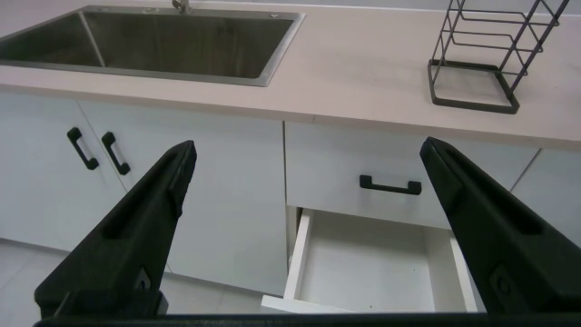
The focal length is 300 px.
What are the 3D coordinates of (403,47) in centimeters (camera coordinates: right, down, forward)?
(24.9, -26.3, 64.1)

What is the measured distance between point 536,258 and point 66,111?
68.8 centimetres

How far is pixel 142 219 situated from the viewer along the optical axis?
0.280 ft

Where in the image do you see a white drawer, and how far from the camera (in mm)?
(372, 263), 702 mm

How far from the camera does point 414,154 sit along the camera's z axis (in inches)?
18.60

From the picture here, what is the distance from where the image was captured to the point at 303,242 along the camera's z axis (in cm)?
59.6

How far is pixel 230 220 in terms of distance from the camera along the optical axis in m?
0.684

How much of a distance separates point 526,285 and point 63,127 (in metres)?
0.730

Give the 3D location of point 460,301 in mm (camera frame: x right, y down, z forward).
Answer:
(308, 236, 530)

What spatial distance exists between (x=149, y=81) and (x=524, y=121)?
0.599 metres

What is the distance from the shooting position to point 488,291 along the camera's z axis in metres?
0.089

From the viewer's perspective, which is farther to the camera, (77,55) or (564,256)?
(77,55)

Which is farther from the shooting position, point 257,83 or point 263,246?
point 263,246

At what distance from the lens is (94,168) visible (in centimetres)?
63.7

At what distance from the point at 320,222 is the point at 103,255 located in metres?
0.725

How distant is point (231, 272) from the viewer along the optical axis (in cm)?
85.3

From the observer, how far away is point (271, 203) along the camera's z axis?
616 millimetres

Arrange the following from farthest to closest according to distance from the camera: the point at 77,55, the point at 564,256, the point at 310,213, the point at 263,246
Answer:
the point at 77,55, the point at 263,246, the point at 310,213, the point at 564,256
